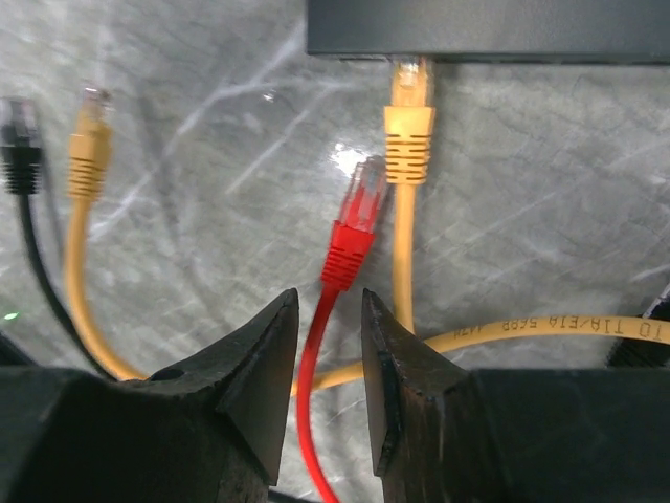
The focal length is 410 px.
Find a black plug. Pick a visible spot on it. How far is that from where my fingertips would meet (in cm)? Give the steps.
Where the fingertips would meet: pixel (328, 300), depth ≈ 14.9 cm
Black plug: pixel (19, 133), depth ≈ 18.9 cm
Forward = object depth - fingertip depth = 18.9 - 14.9 = 4.0 cm
Right of the fingertips ≈ -14.5 cm
Down from the fingertips ≈ -7.2 cm
Straight-line distance = √(forward² + right² + down²) = √(4.0² + (-14.5)² + (-7.2)²) = 16.7 cm
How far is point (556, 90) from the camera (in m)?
0.114
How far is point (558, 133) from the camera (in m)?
0.117
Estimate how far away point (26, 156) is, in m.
0.190
